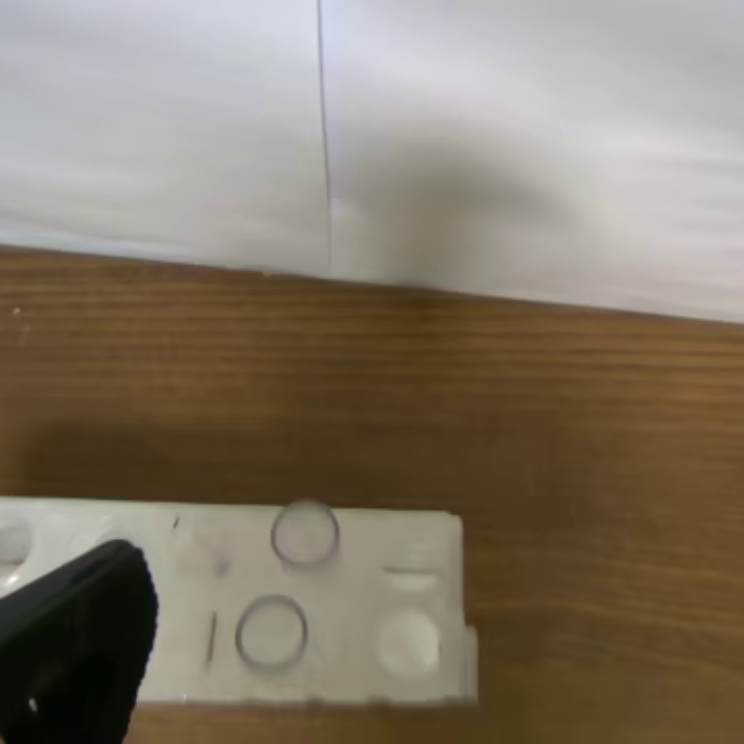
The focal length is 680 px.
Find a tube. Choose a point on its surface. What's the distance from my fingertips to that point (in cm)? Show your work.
Where the fingertips would meet: at (457, 586), depth ≈ 9.9 cm
Tube: at (304, 532), depth ≈ 20.8 cm
Ahead = object depth - fingertip depth = 20.8 - 9.9 = 10.9 cm
Right of the fingertips ≈ -4.7 cm
Down from the fingertips ≈ 1.7 cm
Straight-line distance = √(ahead² + right² + down²) = √(10.9² + (-4.7)² + 1.7²) = 12.0 cm
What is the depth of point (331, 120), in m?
0.271
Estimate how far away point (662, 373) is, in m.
0.356
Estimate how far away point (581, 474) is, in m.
0.324
